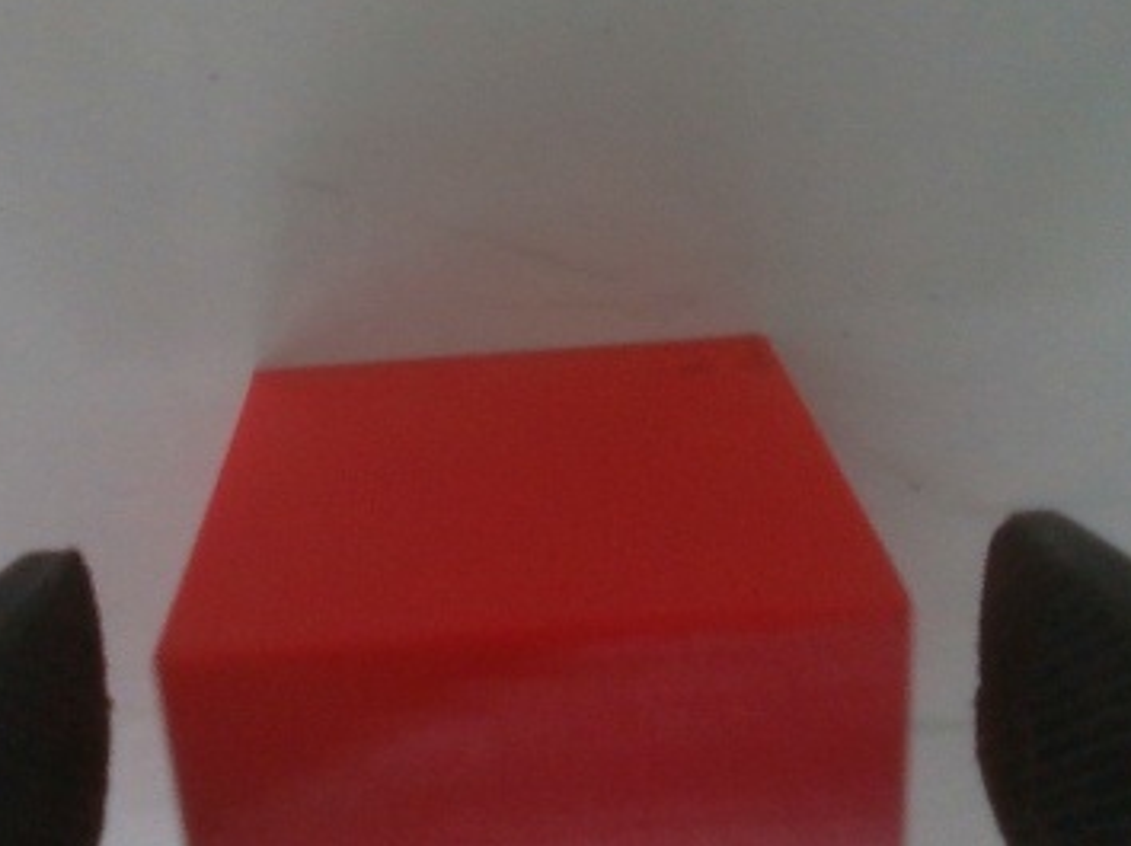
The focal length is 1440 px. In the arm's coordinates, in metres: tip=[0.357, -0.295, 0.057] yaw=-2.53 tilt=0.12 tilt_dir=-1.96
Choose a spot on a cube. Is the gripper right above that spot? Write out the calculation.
Cube: pixel (535, 582)
Where the gripper would land: (558, 655)
Gap right in the picture ≈ -0.002 m
Gap up in the picture ≈ 0.014 m
Picture right, in the arm's axes = (cos(yaw), sin(yaw)) = (cos(-2.53), sin(-2.53)) = (-0.819, -0.574)
Picture up, in the arm's axes = (-sin(yaw), cos(yaw)) = (0.574, -0.819)
Move = gap right · picture right + gap up · picture up = -0.002 · (-0.819, -0.574) + 0.014 · (0.574, -0.819) = (0.010, -0.010) m
New position = tip + move = (0.357, -0.295) + (0.010, -0.010) = (0.367, -0.305) m
Length of the move = √(0.010² + (-0.010)²) = 0.014 m
Lined up (within 0.02 m)? 0.014 < 0.02, so yes
